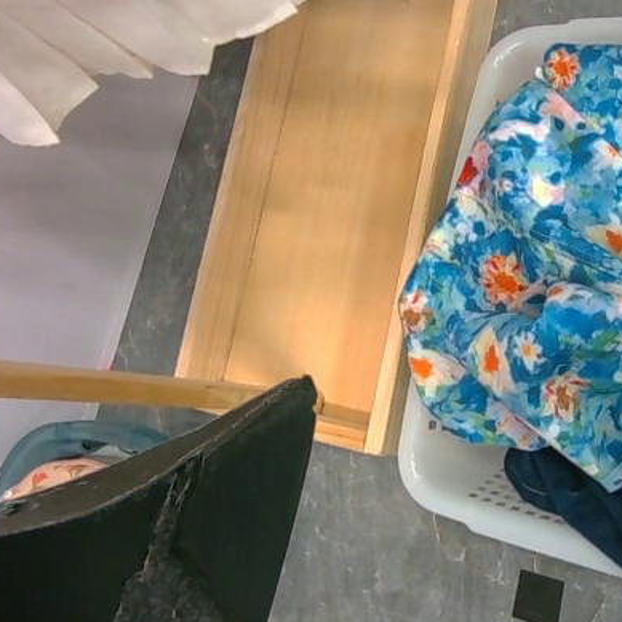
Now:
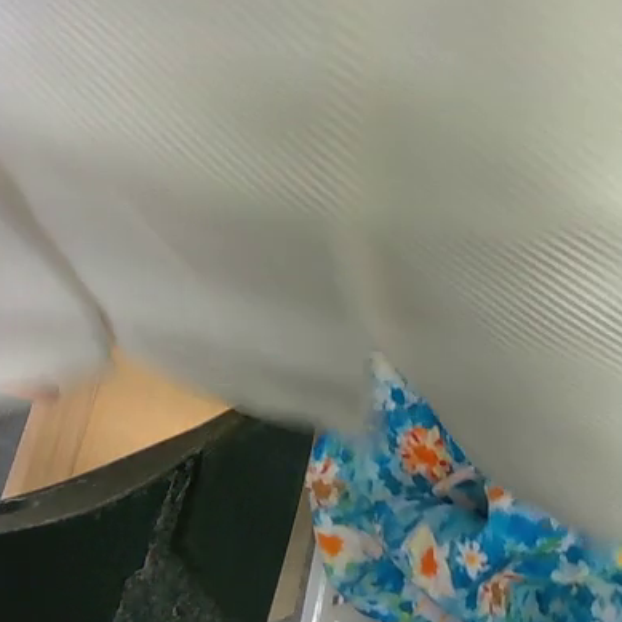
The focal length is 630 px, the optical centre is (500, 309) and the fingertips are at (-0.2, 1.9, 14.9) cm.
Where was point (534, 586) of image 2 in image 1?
[605, 398]
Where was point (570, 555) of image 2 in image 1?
out of view
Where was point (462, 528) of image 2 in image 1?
[520, 323]
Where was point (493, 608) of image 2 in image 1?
[559, 411]
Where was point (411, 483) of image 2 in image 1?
[495, 312]
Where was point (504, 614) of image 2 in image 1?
[572, 420]
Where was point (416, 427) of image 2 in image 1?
[495, 255]
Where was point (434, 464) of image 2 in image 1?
[513, 291]
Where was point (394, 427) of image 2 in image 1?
[475, 257]
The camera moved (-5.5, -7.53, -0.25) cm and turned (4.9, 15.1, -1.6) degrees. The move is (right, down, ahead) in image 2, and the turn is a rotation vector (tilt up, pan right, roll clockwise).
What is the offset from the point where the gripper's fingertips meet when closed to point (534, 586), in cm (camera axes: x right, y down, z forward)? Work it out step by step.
Match in image 1: (605, 398)
Lens distortion: small
Without the rotation = (605, 398) rotated by (-4.9, -15.1, 1.6) degrees = (435, 454)
Shift in y = 454 − 586 = -132 px
Pixels from centre = 454 − 309 = 145 px
Depth = (focal length × move down − pixels from centre × move ahead) / shift = (630 × (-7.53) − 145 × (-0.25)) / (-132) = (-4743.9 − (-36.25)) / (-132) = -4707.65 / (-132) = 35.7 cm
Right of the camera ≈ 2.0 cm
Down from the camera ≈ 15.8 cm
Offset = (right, down, depth) − fingertips = (2.0, 15.8, 35.7) − (-0.2, 1.9, 14.9) = (2.2, 13.9, 20.8) cm
Between the fingers? no
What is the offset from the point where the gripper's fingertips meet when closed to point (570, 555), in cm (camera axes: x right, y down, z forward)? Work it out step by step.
Match in image 1: out of view, so can't triangulate
Estimated depth ≈ 31.5 cm
Right of the camera = (x − centre x) × depth / focal length = (570 − 500) × 31.5 / 630 = 3.5 cm
Down from the camera = (y − centre y) × depth / focal length = (555 − 309) × 31.5 / 630 = 12.3 cm
Offset = (right, down, depth) − fingertips = (3.5, 12.3, 31.5) − (-0.2, 1.9, 14.9) = (3.7, 10.4, 16.6) cm
Between the fingers? no
